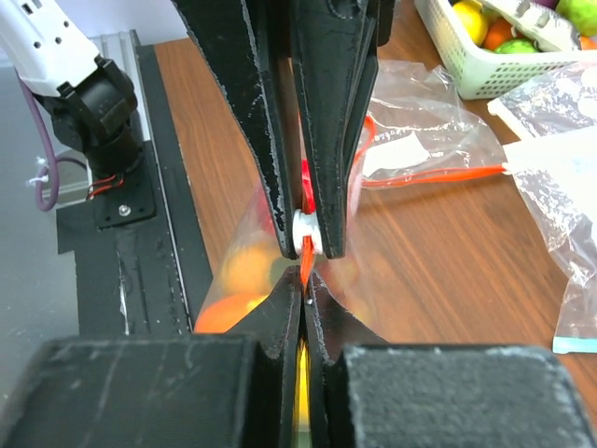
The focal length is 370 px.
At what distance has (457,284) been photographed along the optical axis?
16.82 inches

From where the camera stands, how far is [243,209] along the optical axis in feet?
1.540

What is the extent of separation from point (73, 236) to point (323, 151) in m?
0.437

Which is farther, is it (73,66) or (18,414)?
(73,66)

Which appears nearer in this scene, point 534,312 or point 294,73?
point 294,73

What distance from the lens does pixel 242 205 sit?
471mm

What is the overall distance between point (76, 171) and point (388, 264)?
424mm

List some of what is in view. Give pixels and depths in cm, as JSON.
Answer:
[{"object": "orange-red zipper", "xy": [306, 267], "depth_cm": 12.3}]

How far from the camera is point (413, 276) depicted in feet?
1.412

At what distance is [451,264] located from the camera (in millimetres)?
439

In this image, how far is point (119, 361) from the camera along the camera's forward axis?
3.2 centimetres

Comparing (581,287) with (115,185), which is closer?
(581,287)

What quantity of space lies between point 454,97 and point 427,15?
18.1cm

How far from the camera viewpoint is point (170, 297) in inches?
16.03

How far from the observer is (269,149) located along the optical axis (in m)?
0.106

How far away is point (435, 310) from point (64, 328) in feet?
1.315

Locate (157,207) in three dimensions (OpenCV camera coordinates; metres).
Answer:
(-0.188, -0.028, 0.463)

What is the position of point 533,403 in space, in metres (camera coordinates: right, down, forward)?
(0.019, 0.014, 0.030)
